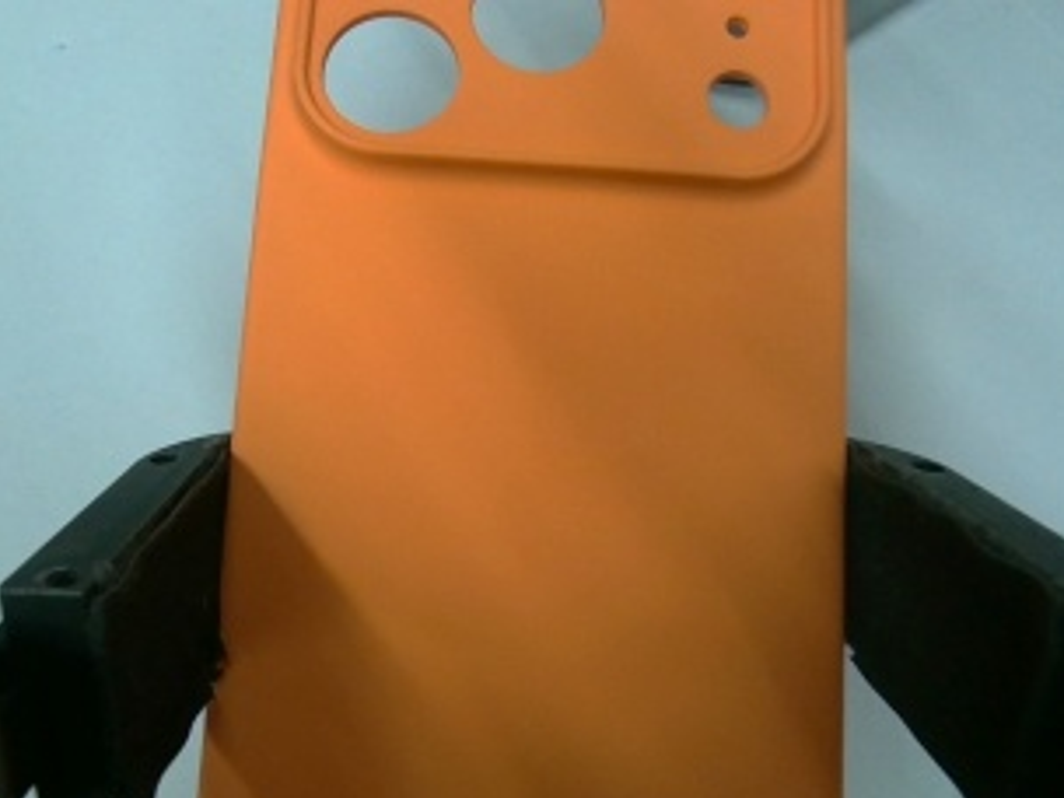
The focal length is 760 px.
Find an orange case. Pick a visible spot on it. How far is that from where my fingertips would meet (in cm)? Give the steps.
Where the fingertips would meet: pixel (513, 464), depth ≈ 11.2 cm
Orange case: pixel (533, 561), depth ≈ 7.9 cm
Ahead = object depth - fingertip depth = 7.9 - 11.2 = -3.3 cm
Right of the fingertips ≈ -0.1 cm
Down from the fingertips ≈ 0.8 cm
Straight-line distance = sqrt(ahead^2 + right^2 + down^2) = sqrt((-3.3)^2 + (-0.1)^2 + 0.8^2) = 3.4 cm
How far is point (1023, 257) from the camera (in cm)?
14.8
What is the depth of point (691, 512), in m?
0.079
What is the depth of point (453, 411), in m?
0.081
